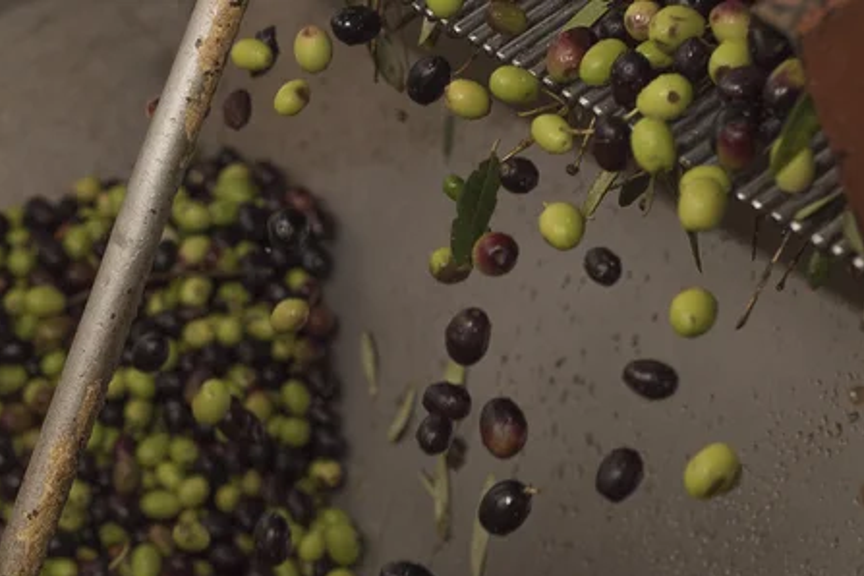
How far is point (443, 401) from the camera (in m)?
1.154
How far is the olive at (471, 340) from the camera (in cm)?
112.0
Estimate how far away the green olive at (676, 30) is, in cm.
99.6
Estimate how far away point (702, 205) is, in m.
0.973
